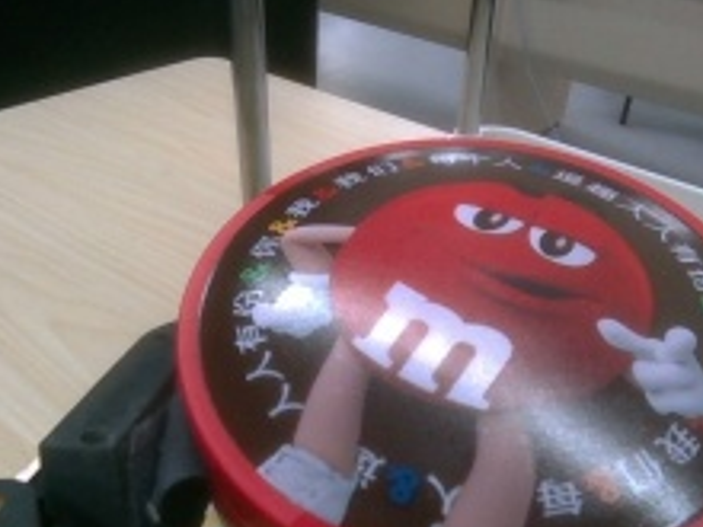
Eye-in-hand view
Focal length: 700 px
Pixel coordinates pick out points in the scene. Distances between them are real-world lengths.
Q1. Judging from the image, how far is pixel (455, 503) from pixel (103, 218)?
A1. 429mm

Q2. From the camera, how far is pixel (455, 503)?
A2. 60mm

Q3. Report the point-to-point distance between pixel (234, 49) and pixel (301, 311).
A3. 197mm

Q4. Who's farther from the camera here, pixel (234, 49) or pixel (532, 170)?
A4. pixel (234, 49)

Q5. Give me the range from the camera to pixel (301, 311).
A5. 78mm

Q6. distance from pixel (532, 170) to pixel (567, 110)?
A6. 2533mm

